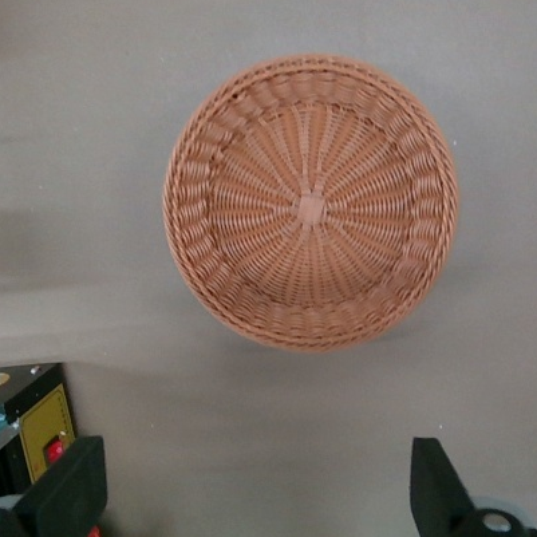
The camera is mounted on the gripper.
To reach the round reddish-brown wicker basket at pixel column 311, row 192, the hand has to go right.
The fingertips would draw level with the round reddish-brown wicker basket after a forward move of 40.9 centimeters.
